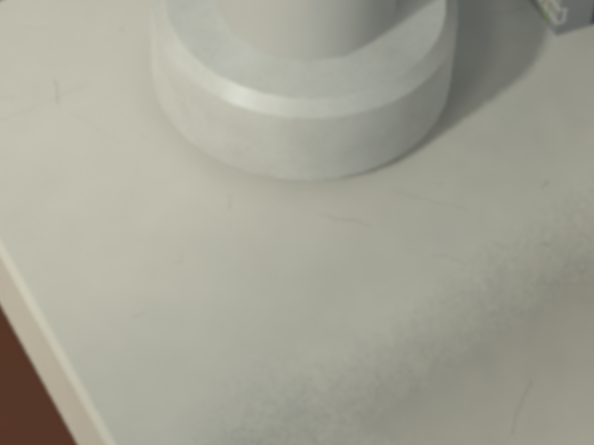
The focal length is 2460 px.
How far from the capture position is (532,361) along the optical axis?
2.303 ft

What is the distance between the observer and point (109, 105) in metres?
0.76

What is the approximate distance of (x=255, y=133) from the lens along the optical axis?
725 mm

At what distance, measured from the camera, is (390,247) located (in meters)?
0.73
